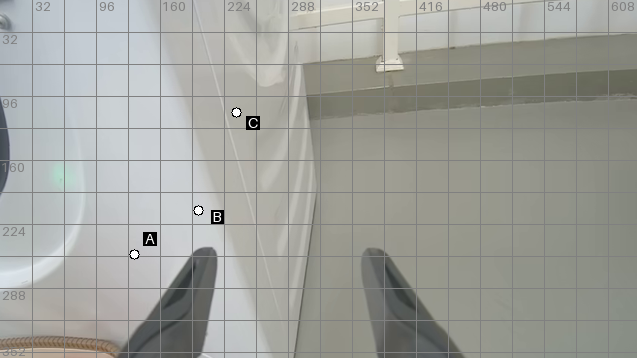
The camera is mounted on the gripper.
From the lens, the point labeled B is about 9 in away.
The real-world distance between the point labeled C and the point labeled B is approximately 3 in.
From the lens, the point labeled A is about 10 in away.
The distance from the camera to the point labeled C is 10 in.
